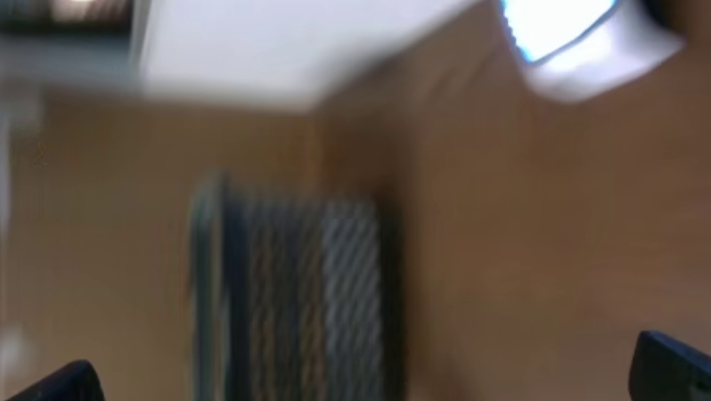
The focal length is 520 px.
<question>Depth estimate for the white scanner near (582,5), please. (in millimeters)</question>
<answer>Estimated at 386 mm.</answer>
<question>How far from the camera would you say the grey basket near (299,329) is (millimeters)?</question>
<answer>Roughly 681 mm.</answer>
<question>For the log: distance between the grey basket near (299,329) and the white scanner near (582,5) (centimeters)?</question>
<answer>Looks like 49.5 cm.</answer>
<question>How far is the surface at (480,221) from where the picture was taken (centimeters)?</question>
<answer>Roughly 61.4 cm from the viewpoint.</answer>
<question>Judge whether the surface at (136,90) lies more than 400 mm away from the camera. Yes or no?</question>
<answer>Yes</answer>
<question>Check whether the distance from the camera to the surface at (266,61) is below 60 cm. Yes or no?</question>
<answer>No</answer>
